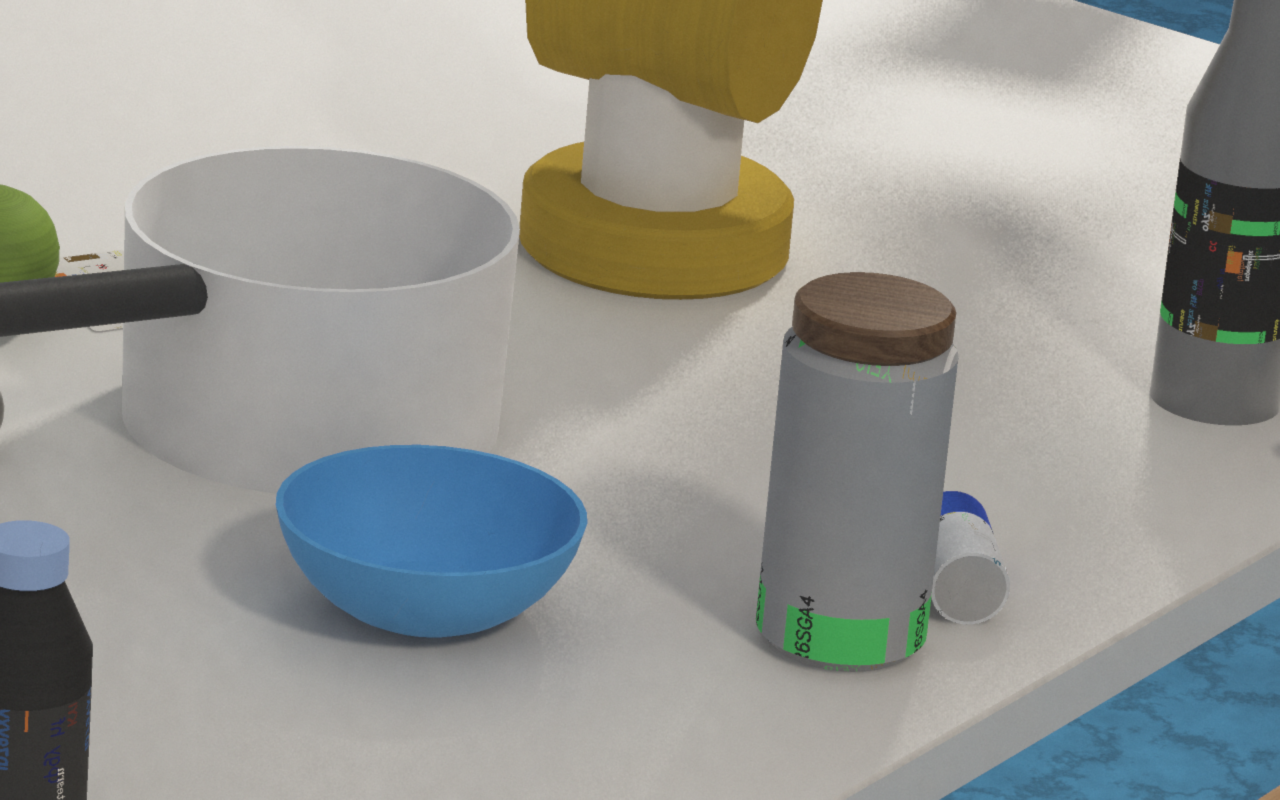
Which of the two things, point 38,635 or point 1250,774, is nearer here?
point 38,635

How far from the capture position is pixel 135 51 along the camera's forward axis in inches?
105.28

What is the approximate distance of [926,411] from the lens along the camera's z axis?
202.8 centimetres

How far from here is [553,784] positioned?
196.1 cm

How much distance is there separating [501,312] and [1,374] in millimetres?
233

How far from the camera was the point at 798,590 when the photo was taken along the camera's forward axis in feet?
6.749

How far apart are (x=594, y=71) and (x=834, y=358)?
431mm

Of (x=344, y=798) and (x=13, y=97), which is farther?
(x=13, y=97)

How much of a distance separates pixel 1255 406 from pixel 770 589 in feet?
1.165

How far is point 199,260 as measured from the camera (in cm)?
229.2

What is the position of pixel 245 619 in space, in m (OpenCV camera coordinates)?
(-0.158, 0.088, 2.070)

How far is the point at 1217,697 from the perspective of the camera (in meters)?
4.147

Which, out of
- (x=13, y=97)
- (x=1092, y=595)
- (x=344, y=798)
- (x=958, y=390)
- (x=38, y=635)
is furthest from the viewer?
(x=13, y=97)

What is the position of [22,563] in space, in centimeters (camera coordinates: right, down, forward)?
(-21.4, 5.7, 179.3)

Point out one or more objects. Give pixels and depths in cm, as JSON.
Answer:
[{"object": "pot", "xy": [296, 350], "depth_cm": 215.5}, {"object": "bowl", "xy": [429, 535], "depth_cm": 212.8}]

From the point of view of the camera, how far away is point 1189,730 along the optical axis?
408.9 cm

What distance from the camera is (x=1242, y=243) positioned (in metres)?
2.299

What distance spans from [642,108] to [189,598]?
43.1cm
